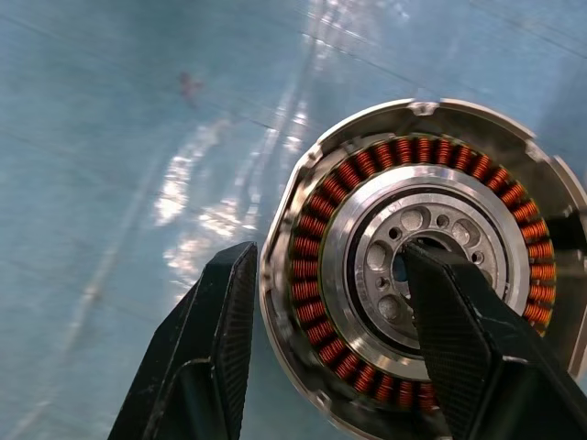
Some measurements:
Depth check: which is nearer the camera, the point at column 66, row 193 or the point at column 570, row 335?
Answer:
the point at column 570, row 335
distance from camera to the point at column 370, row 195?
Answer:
10.6 cm
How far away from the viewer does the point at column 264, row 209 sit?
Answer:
13.3 cm
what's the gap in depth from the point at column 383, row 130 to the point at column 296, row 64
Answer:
3.0 cm
